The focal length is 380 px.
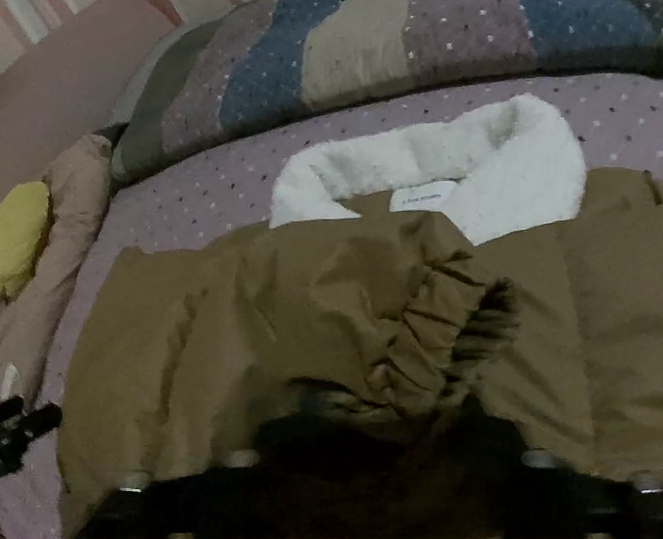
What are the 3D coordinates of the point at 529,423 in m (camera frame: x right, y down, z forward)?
(0.085, 0.068, 0.138)

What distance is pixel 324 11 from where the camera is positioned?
23.41 inches

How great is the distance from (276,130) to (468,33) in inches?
11.93

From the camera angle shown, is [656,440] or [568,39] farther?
[568,39]

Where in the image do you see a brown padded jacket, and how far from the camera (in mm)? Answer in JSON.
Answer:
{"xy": [660, 329], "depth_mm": 122}

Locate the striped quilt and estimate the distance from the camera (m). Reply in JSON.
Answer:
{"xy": [448, 13], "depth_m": 0.387}

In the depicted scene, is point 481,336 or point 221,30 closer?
point 481,336

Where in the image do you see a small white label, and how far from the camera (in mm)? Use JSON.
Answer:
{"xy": [423, 199], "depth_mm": 282}

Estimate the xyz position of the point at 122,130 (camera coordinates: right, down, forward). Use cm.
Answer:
(-47.1, -30.6, 69.9)

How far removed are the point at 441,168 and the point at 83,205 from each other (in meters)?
0.738

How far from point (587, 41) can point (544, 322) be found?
37.5cm

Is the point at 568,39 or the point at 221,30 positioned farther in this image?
the point at 221,30

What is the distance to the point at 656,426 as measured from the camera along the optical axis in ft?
0.367

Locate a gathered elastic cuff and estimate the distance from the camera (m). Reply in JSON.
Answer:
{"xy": [419, 322], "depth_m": 0.163}

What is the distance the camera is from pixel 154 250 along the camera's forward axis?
515 mm

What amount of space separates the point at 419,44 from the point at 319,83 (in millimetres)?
146

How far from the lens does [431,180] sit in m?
0.303

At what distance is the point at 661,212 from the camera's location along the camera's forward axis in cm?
14.5

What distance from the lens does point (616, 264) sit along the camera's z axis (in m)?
0.143

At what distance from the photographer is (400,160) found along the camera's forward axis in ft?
1.045

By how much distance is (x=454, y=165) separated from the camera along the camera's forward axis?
290 millimetres
